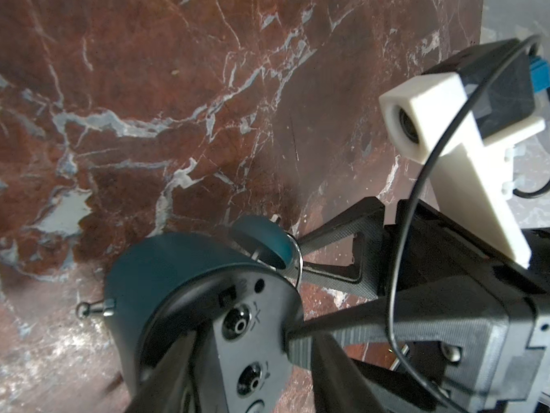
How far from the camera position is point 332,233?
0.182 meters

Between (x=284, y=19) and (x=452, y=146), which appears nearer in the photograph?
(x=452, y=146)

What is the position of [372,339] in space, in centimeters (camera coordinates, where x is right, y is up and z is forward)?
(3.9, -5.1, 11.8)

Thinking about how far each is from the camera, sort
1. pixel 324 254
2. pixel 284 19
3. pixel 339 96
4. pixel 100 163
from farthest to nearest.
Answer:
1. pixel 324 254
2. pixel 339 96
3. pixel 284 19
4. pixel 100 163

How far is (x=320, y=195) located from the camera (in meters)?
0.221

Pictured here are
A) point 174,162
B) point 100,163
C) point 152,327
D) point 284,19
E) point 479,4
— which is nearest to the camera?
point 152,327

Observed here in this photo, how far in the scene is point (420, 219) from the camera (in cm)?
16.4

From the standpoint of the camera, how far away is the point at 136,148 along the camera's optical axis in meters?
0.119

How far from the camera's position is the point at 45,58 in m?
0.091

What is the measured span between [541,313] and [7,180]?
0.198m

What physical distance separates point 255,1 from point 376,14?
13.4 cm

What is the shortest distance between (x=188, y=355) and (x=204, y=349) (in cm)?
1.3

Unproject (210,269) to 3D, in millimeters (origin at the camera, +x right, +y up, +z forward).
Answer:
(-24, -21, 99)

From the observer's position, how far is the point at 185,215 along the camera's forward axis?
142 mm

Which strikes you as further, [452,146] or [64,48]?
[452,146]

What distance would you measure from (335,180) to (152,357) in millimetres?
182

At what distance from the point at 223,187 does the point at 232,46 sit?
2.83 inches

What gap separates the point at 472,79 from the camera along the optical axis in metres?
0.111

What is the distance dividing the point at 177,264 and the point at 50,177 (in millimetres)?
59

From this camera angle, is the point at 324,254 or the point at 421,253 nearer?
the point at 421,253

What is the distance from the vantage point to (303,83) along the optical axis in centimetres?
18.5

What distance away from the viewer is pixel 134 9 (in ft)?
0.353

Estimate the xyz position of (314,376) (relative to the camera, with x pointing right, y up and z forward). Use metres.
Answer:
(0.013, -0.053, 0.095)
